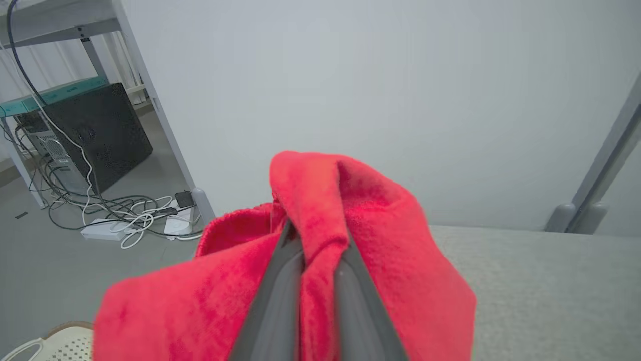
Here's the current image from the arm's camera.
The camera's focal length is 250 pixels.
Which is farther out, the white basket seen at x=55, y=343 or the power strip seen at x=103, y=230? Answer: power strip
